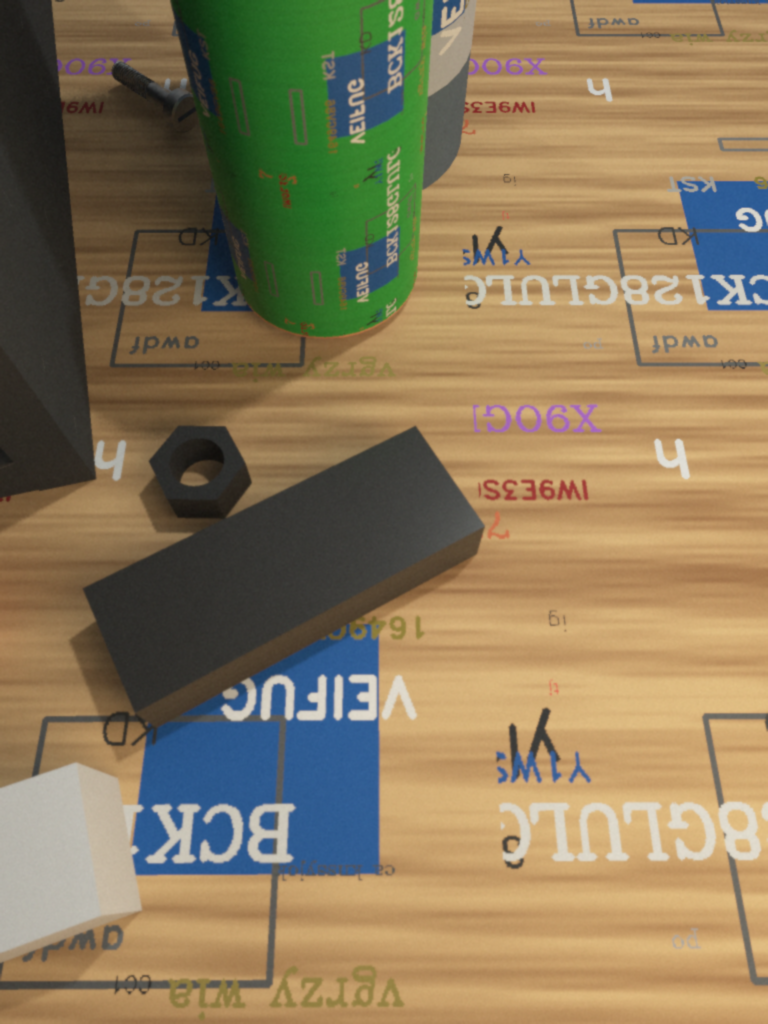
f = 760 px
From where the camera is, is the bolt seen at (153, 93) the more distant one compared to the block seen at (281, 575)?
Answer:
yes
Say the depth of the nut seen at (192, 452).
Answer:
Its depth is about 240 mm.
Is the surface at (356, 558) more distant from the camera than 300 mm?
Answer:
no
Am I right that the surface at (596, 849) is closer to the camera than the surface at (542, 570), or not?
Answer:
yes
